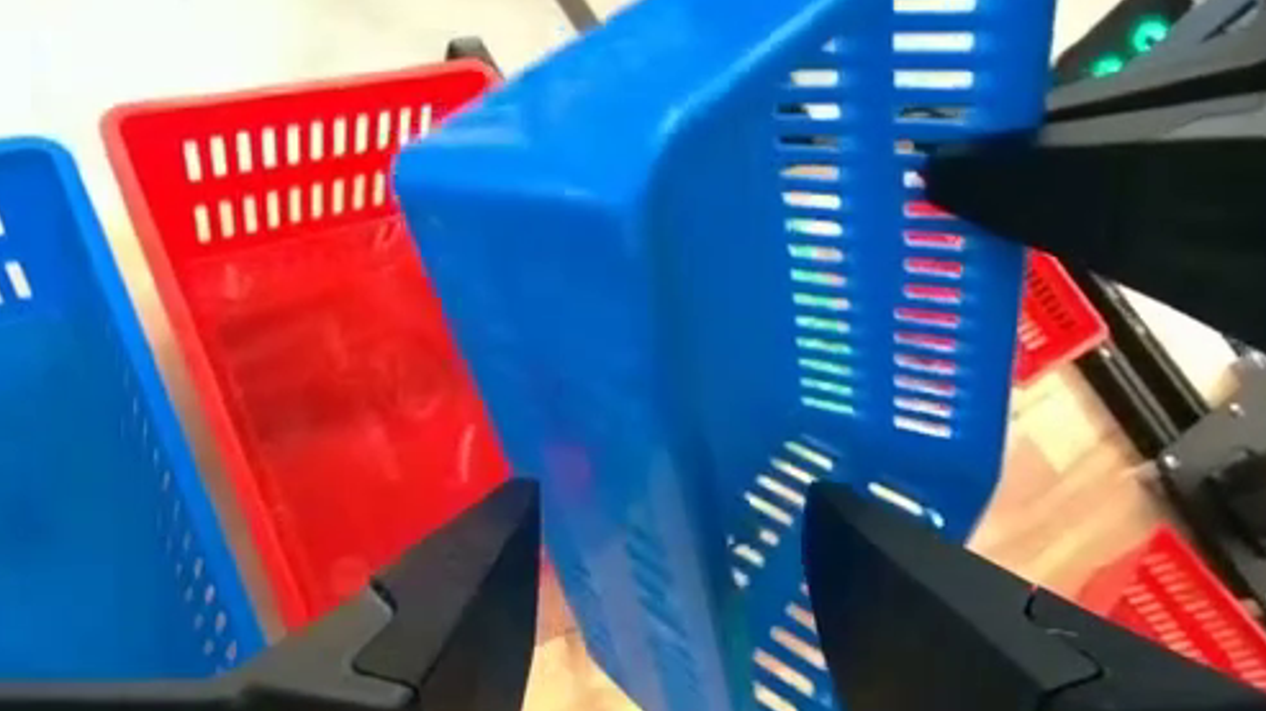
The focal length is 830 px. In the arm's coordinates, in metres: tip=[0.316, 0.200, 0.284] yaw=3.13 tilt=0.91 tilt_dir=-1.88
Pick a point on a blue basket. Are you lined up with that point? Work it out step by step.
Blue basket: at (8, 558)
Where the gripper would land, going straight down: (688, 521)
Offset right in the picture: about -0.116 m
Offset up in the picture: about 0.024 m, ignoring height (the point only appears below the landing spot because of the viewpoint)
Picture right, in the arm's axes = (cos(yaw), sin(yaw)) = (cos(3.13), sin(3.13)) = (-1.000, 0.012)
Picture up, in the arm's axes = (-sin(yaw), cos(yaw)) = (-0.012, -1.000)
Move = offset right * picture right + offset up * picture up = -0.116 * (-1.000, 0.012) + 0.024 * (-0.012, -1.000) = (0.116, -0.025) m
Goal = tip + move = (0.316, 0.200) + (0.116, -0.025) = (0.432, 0.175) m
Distance to move = sqrt(0.116^2 + (-0.025)^2) = 0.119 m
Lined up (within 0.02 m)? 0.119 >= 0.02, so no
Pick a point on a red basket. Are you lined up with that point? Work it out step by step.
Red basket: at (358, 442)
Where the gripper would land, going straight down: (688, 521)
Offset right in the picture: about -0.039 m
Offset up in the picture: about 0.068 m
Picture right, in the arm's axes = (cos(yaw), sin(yaw)) = (cos(3.13), sin(3.13)) = (-1.000, 0.012)
Picture up, in the arm's axes = (-sin(yaw), cos(yaw)) = (-0.012, -1.000)
Move = offset right * picture right + offset up * picture up = -0.039 * (-1.000, 0.012) + 0.068 * (-0.012, -1.000) = (0.038, -0.068) m
Goal = tip + move = (0.316, 0.200) + (0.038, -0.068) = (0.354, 0.132) m
Distance to move = sqrt(0.038^2 + (-0.068)^2) = 0.078 m
Lined up (within 0.02 m)? 0.078 >= 0.02, so no
